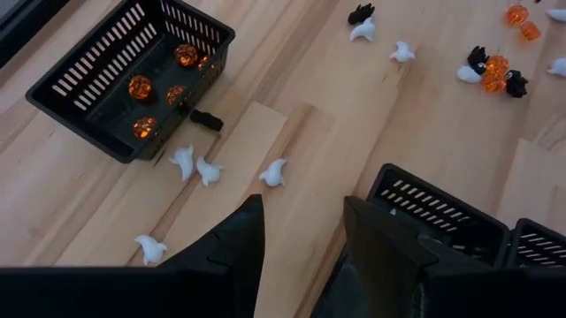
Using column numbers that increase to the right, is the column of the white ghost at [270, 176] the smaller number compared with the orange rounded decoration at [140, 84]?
no
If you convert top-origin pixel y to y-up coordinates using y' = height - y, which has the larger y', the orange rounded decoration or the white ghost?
the orange rounded decoration
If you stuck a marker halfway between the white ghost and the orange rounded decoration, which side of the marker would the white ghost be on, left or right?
right
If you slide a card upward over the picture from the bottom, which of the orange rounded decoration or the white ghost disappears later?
the orange rounded decoration
